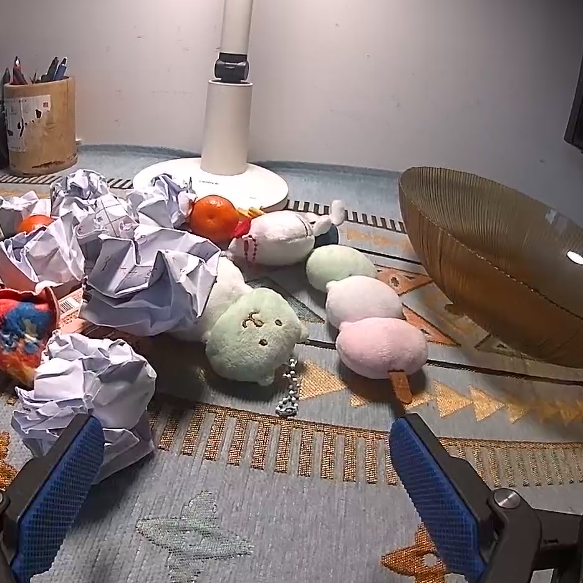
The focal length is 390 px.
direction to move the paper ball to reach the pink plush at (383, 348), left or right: right
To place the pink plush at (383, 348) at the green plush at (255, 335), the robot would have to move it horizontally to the left in the image.
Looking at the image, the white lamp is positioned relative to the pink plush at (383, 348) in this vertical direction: up.
